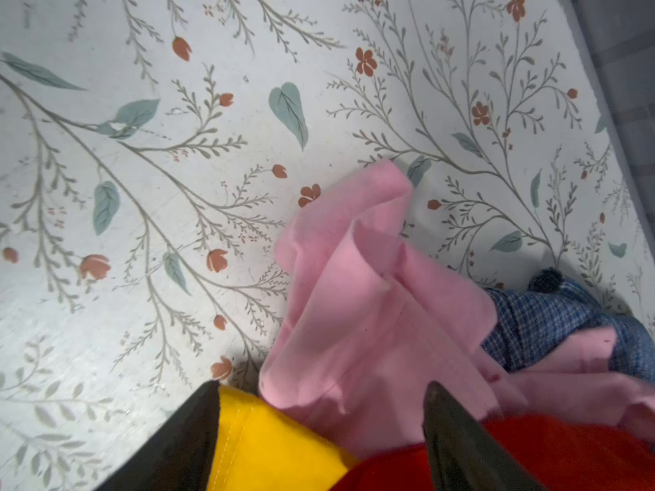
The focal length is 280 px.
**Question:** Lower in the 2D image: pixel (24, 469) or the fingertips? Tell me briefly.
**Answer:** In the 2D image, pixel (24, 469) appears lower than the fingertips.

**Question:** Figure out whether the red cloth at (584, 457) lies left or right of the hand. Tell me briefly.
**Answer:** right

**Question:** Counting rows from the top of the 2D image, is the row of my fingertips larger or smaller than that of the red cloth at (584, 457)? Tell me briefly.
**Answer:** The row number is smaller for the fingertips.

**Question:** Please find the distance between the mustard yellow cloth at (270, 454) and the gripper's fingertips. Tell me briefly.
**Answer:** Estimated at 72 millimeters.

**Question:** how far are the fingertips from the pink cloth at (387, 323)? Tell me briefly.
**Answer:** Looks like 54 millimeters.

